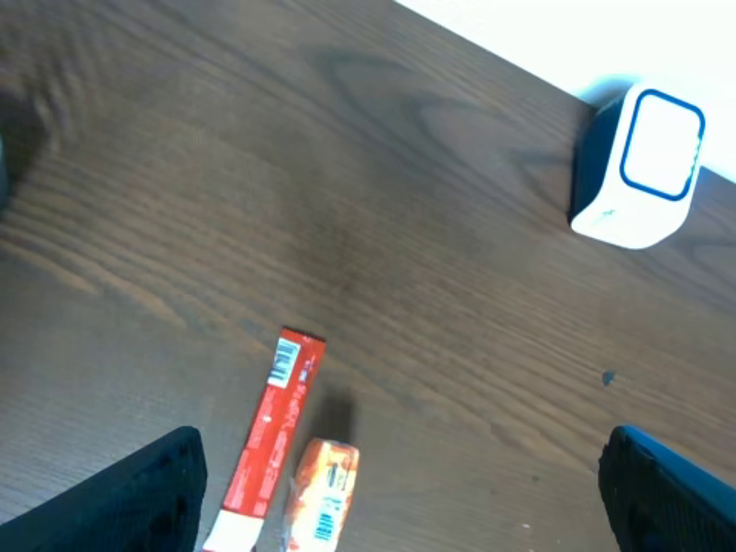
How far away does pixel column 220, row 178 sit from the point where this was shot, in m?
Somewhere near 0.385 metres.
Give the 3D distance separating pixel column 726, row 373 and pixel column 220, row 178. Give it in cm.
I'd say 49.1 centimetres.
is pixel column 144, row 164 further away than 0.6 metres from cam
No
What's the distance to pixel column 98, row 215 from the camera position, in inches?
The camera is 14.1 inches from pixel column 98, row 215.
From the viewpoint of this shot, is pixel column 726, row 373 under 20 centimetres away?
No
